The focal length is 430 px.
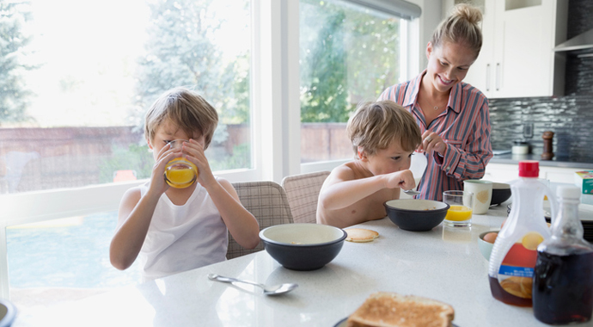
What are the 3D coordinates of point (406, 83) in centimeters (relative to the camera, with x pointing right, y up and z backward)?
(53, 38, -203)

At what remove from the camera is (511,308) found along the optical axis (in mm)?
682

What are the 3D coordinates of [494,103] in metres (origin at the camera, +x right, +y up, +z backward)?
(1.88, 0.57, -4.04)

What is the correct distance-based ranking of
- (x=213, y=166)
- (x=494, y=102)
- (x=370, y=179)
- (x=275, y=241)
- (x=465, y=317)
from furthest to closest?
(x=494, y=102) → (x=213, y=166) → (x=370, y=179) → (x=275, y=241) → (x=465, y=317)

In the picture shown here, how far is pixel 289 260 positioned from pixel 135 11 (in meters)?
1.71

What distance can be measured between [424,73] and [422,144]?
0.58 metres

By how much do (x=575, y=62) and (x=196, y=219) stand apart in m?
3.62

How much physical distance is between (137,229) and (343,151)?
242 cm

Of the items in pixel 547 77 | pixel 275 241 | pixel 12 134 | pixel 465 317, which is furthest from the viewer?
pixel 547 77

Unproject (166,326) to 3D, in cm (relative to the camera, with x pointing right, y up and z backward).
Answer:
(-20, -25, -64)

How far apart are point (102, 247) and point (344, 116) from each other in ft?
6.49

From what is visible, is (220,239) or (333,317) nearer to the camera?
(333,317)

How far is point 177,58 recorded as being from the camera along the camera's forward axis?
7.36ft

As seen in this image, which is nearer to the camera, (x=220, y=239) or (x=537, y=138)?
(x=220, y=239)

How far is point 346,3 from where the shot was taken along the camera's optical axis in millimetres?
3176

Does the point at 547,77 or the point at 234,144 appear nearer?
the point at 234,144

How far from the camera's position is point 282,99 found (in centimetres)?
271

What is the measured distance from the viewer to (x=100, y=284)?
2.01 metres

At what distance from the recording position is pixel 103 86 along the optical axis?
196 cm

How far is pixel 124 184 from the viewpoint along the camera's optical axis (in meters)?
2.05

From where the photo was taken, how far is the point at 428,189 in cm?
193

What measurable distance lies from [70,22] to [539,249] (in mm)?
1943

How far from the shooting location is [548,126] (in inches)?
146
